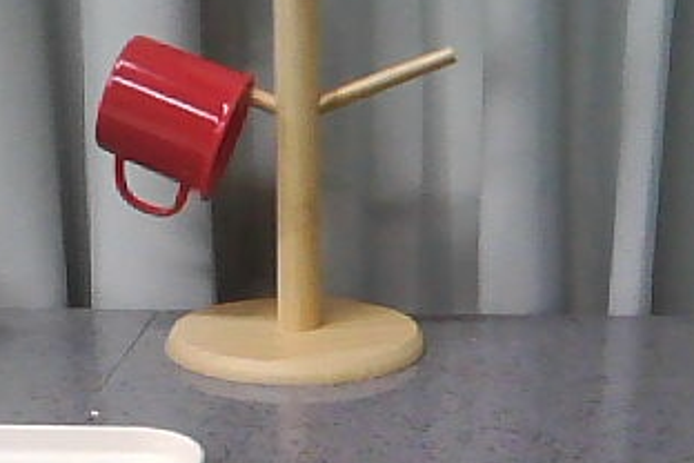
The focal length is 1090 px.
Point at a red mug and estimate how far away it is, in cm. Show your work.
Pixel: (174, 107)
Opposite edges: (98, 107), (229, 155)
Apparent size = √((229 - 98)² + (155 - 107)²) = 140 px
Physical size ≈ 7.0 cm
Depth = focal length × physical size / apparent size = 1090 × 7.0 / 140 = 54.5 cm
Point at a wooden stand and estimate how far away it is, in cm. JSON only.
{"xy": [296, 337], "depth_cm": 63.3}
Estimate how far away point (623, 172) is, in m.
0.700
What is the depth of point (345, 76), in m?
0.694
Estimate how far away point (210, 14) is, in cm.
69.8
